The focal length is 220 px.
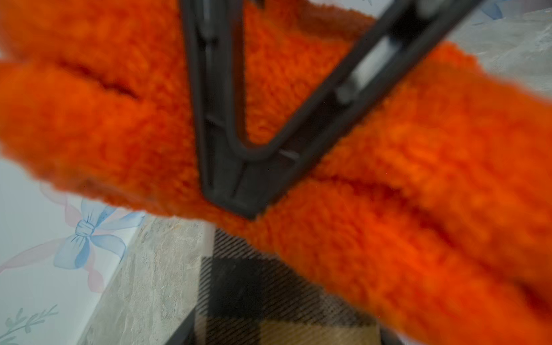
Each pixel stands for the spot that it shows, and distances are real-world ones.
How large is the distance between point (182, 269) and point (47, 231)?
248 millimetres

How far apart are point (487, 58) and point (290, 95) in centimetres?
43.9

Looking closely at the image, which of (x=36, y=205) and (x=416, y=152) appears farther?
(x=36, y=205)

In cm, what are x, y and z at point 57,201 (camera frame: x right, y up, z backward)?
(-39.3, -4.9, -42.0)

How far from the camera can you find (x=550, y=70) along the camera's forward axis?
282 millimetres

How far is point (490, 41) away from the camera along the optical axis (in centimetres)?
34.0

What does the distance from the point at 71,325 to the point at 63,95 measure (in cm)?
58.3

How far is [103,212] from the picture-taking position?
47.5 cm

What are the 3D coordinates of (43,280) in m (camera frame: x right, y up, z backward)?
(-0.406, -0.177, -0.403)

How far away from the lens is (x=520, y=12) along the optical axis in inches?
14.87

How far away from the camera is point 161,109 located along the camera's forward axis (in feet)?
0.192

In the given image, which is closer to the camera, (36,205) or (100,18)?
(100,18)

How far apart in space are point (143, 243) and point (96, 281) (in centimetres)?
11.7

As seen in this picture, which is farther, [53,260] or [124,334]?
[53,260]

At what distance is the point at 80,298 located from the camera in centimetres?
44.2

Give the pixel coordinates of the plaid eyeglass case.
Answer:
(281, 323)

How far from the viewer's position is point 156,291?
1.290ft

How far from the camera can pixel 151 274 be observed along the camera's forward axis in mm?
418
